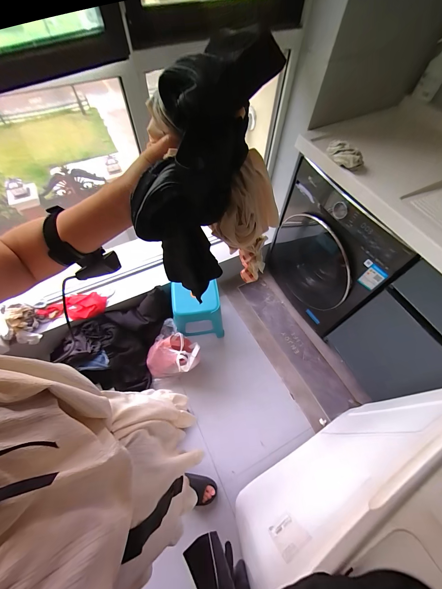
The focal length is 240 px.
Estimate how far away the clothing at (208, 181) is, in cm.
26.0
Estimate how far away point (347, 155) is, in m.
0.768
